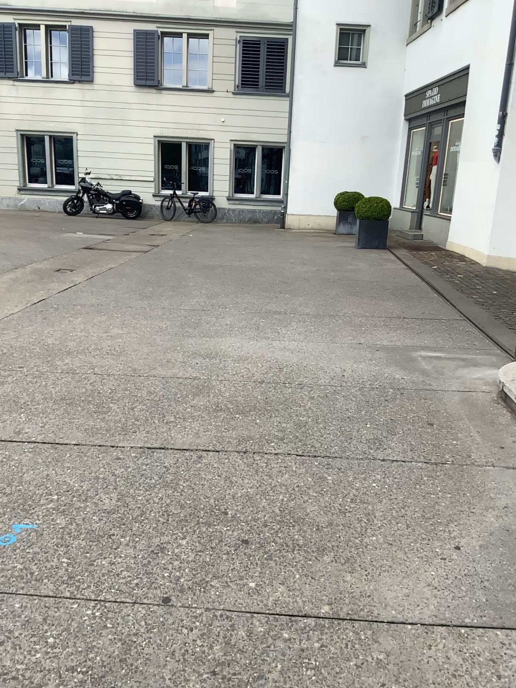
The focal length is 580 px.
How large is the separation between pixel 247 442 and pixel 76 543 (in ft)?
3.74

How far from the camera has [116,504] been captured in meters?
2.52

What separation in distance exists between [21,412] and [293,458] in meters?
1.67

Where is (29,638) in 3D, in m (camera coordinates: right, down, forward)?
(-0.71, 0.91, 1.80)

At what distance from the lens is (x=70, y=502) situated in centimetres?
253

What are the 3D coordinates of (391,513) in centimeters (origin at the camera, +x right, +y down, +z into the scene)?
(58, 73, 251)

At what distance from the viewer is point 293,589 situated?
6.72 feet

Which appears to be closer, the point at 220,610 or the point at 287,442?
the point at 220,610

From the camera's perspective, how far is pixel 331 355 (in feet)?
15.2

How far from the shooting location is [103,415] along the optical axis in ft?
11.3

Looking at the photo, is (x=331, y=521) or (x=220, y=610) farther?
(x=331, y=521)

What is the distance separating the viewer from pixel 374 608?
1964mm

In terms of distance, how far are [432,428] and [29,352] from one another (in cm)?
300

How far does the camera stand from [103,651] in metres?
1.76

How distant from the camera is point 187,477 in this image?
2778 mm

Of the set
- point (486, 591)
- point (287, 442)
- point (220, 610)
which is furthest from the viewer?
point (287, 442)

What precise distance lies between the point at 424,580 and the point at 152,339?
3.28 m

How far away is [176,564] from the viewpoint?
7.08 ft

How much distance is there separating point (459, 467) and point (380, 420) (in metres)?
0.64

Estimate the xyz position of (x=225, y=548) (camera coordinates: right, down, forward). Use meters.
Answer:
(-0.13, 0.79, 2.26)

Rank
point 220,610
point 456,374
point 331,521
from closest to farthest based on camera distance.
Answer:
point 220,610 → point 331,521 → point 456,374

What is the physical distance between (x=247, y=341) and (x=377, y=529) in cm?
270
